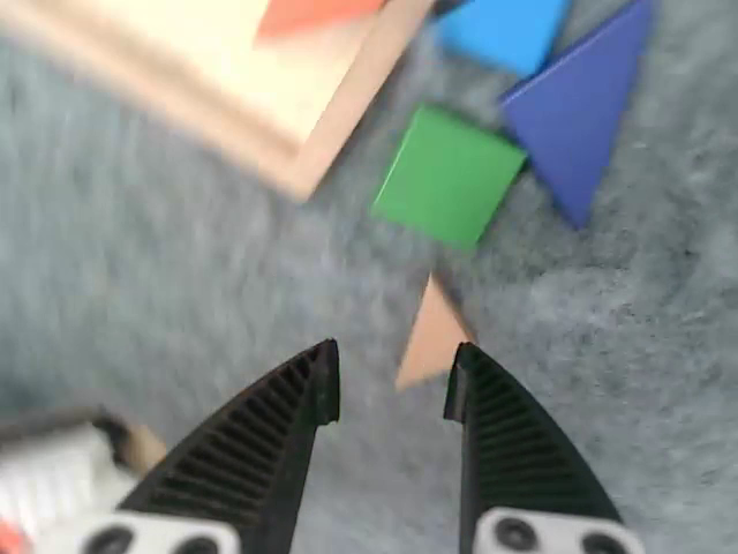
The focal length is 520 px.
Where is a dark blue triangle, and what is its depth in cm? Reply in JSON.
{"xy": [577, 109], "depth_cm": 14.5}
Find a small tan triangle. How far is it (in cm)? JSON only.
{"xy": [431, 336], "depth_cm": 17.9}
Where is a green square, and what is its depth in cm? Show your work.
Location: (447, 176)
Edge pixels: (425, 234), (474, 125)
Size in pixels = √((474 - 425)² + (234 - 125)²) = 120 px
Physical size ≈ 3.5 cm
Depth = focal length · physical size / size in pixels = 520 · 3.5 / 120 = 15.2 cm
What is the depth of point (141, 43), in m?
0.144
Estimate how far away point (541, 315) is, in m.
0.182
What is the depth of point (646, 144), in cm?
15.5
